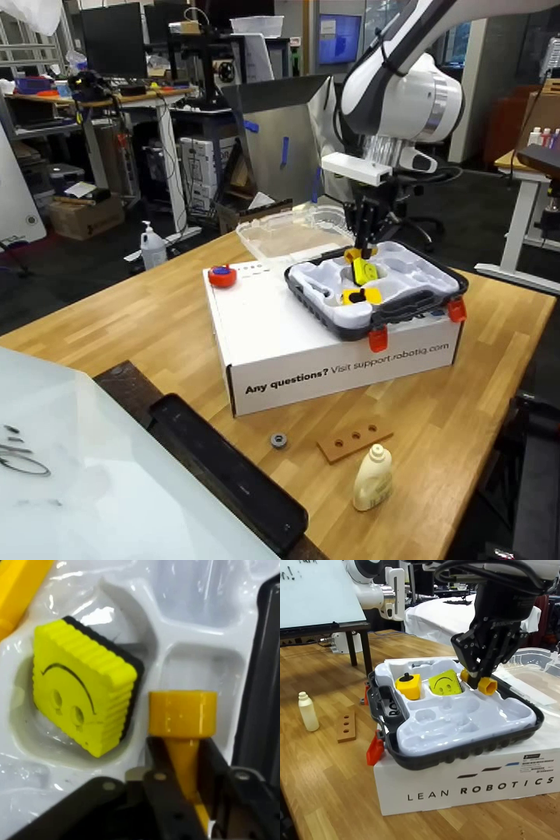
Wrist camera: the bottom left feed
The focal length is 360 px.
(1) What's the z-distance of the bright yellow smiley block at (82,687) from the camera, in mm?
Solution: Roughly 153 mm
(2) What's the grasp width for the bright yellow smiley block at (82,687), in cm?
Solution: Roughly 5.2 cm
